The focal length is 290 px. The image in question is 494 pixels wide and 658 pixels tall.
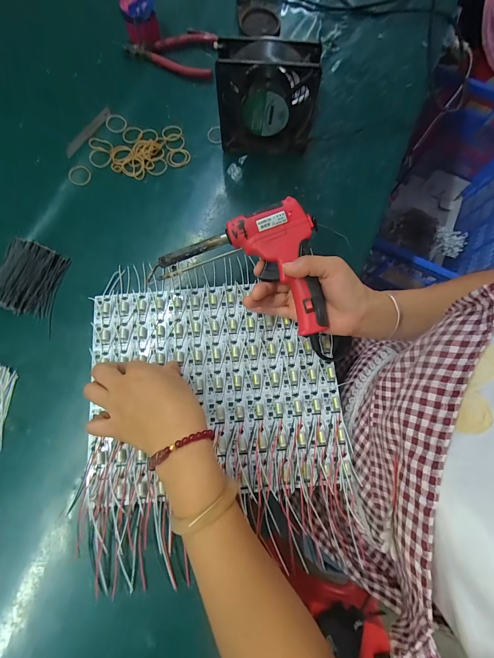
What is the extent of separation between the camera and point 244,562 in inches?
9.17

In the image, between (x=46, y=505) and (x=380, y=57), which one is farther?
(x=380, y=57)

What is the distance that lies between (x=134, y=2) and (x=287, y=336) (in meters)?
0.534

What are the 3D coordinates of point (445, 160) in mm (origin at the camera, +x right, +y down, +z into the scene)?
(686, -582, 1011)

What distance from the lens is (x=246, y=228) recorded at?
1.047 feet

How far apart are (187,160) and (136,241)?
0.141 meters

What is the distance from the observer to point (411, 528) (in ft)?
0.668

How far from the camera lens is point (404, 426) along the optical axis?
23.6 centimetres

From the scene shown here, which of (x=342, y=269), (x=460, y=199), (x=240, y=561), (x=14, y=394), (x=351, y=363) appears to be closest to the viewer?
(x=240, y=561)

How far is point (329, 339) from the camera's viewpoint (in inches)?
14.02

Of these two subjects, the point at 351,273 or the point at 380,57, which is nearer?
the point at 351,273

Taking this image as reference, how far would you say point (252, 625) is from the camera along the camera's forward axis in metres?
0.212

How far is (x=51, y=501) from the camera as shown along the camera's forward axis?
31.5 cm

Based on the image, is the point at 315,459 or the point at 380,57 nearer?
the point at 315,459

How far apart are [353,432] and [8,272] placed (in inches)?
18.23

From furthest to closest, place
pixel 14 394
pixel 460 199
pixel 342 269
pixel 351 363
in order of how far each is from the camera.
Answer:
pixel 460 199 → pixel 351 363 → pixel 14 394 → pixel 342 269

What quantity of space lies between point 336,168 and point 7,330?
493 millimetres

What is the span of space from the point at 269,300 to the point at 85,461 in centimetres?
27.7

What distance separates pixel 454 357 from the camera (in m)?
0.220

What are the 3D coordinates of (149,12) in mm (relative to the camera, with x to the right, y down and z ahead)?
(-145, -469, 432)

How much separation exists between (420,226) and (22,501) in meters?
1.334

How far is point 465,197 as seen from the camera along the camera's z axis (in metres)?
1.107

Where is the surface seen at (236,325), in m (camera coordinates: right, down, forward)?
(-0.013, -0.004, 0.367)
